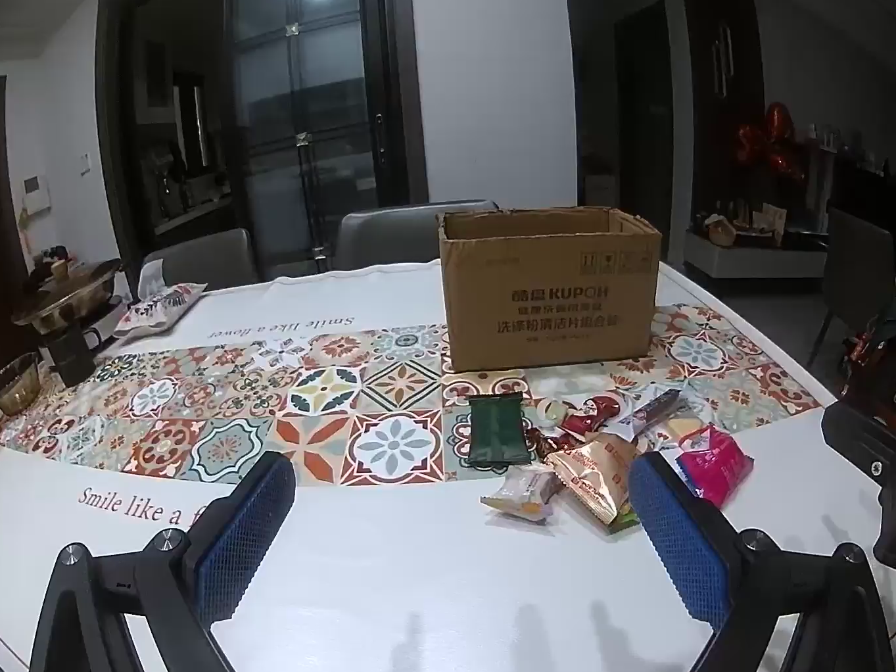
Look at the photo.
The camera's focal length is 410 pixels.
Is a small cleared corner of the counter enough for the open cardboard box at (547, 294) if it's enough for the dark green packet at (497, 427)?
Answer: no
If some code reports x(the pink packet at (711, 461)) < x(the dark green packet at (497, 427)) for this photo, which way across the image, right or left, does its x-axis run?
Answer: left
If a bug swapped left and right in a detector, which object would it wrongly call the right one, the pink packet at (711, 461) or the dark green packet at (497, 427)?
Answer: the dark green packet
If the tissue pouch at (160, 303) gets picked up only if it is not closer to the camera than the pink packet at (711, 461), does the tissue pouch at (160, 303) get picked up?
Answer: yes
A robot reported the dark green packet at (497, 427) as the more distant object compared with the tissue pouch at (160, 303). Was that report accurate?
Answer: no
